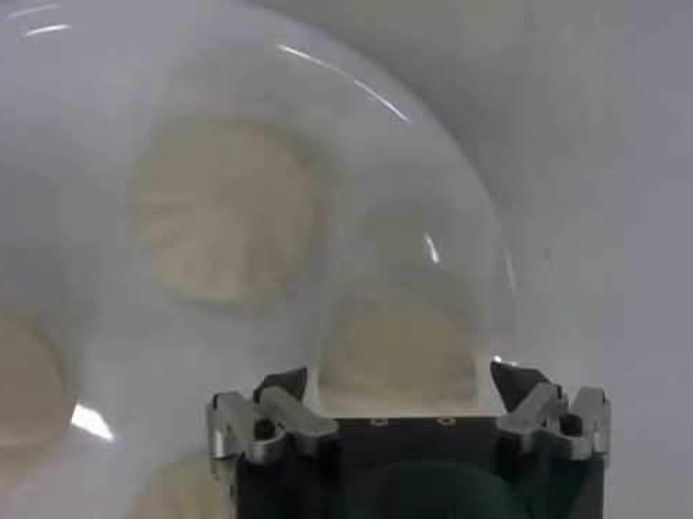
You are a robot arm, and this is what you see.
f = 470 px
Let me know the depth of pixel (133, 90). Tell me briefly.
The distance from the camera to pixel (133, 90) is 0.202 m.
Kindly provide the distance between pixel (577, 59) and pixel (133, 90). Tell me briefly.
The segment joining pixel (577, 59) and pixel (133, 90) has a length of 0.237 m.
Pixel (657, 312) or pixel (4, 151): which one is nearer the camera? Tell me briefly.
Weighing pixel (657, 312) against pixel (4, 151) for camera distance, the nearer is pixel (4, 151).
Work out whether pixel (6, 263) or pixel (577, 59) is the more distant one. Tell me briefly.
Ranking pixel (6, 263) and pixel (577, 59) by depth, the farther comes out as pixel (577, 59).
